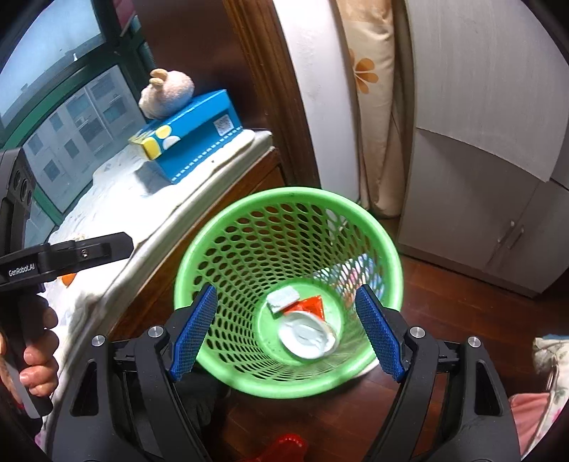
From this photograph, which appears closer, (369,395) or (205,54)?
(205,54)

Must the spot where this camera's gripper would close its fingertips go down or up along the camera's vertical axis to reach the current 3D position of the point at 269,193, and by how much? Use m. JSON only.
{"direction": "up", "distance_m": 0.090}

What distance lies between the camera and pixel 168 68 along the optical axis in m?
0.334

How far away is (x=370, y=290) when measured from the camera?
0.103 meters

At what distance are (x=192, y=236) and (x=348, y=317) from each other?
312 mm

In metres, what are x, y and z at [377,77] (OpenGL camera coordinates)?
(0.220, 0.368, -0.403)

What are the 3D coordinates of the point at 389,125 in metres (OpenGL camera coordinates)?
(0.293, 0.294, -0.522)

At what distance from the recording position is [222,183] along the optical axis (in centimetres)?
30.7

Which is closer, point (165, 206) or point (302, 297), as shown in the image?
point (165, 206)

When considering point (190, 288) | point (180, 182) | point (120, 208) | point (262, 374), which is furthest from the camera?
point (120, 208)

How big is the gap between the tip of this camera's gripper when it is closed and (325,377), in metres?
0.108

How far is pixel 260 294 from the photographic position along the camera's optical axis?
17.58 inches

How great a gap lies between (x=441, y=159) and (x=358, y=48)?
0.324 meters

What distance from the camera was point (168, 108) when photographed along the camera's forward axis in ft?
0.878

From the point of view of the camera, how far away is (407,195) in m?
0.535

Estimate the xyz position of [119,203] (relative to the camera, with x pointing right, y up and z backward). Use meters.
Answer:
(-0.341, 0.053, -0.352)

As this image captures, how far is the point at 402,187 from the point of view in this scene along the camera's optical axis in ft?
2.485

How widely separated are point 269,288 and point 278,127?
0.322 metres

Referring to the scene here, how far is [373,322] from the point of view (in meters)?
0.086

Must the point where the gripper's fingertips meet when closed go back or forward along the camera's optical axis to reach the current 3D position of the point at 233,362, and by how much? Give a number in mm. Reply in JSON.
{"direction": "forward", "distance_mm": 88}

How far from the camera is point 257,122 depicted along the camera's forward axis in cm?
34.3

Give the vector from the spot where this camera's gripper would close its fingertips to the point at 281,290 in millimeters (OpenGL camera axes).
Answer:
(-11, -91, -321)

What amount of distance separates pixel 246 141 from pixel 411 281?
0.685 m

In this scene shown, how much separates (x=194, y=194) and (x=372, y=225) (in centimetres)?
23.6

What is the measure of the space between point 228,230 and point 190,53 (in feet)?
1.120

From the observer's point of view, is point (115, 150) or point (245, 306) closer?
point (245, 306)

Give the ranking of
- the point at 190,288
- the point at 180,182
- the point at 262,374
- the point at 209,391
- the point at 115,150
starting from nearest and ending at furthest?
the point at 262,374, the point at 190,288, the point at 180,182, the point at 209,391, the point at 115,150
